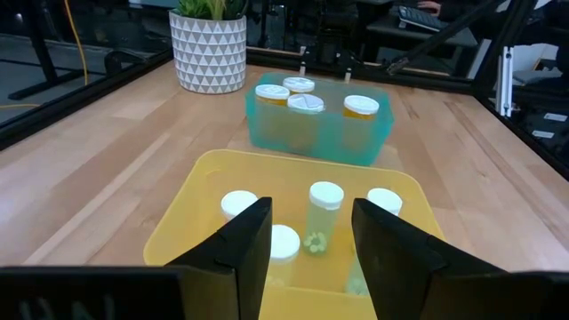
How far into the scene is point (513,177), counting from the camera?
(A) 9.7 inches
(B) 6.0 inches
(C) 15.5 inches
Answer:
(C) 15.5 inches
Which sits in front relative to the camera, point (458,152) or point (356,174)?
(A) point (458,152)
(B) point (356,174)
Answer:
(B) point (356,174)
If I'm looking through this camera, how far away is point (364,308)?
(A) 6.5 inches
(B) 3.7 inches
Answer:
(A) 6.5 inches
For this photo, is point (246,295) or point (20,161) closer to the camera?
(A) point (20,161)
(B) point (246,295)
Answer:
(B) point (246,295)
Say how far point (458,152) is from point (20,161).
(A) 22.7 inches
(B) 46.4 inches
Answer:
(A) 22.7 inches
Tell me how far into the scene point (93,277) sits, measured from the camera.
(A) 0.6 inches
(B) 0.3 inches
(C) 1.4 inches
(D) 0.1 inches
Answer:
(C) 1.4 inches
